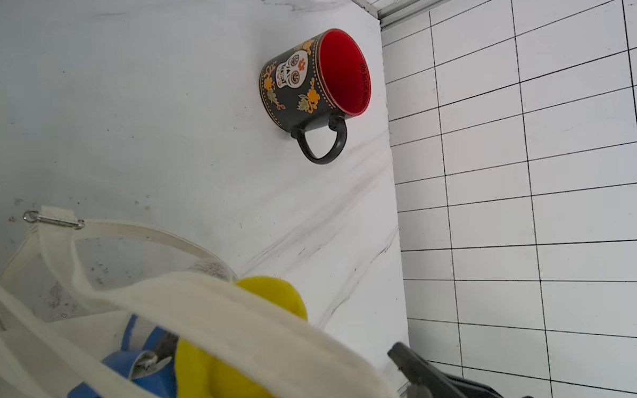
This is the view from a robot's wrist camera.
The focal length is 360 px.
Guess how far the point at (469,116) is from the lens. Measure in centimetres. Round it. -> About 65 centimetres.
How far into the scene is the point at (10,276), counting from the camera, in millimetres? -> Close to 304 millimetres.
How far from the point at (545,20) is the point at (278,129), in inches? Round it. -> Best guess: 19 inches.
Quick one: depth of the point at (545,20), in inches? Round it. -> About 22 inches from the camera.
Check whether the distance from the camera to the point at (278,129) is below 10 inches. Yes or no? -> No.
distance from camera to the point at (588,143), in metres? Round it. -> It's about 0.51 metres away.
